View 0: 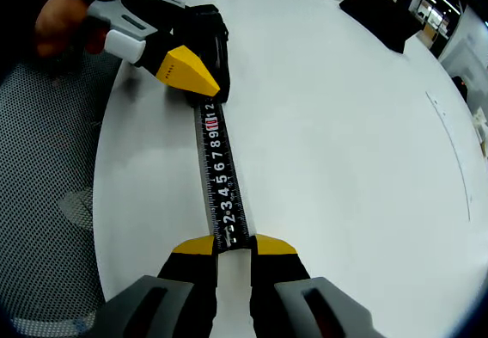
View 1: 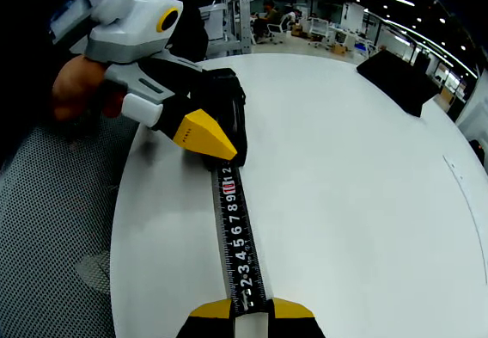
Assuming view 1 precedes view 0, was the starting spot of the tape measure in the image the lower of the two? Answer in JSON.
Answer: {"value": "yes"}
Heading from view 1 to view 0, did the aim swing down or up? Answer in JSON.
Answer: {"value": "down"}
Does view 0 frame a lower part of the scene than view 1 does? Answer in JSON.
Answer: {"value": "yes"}
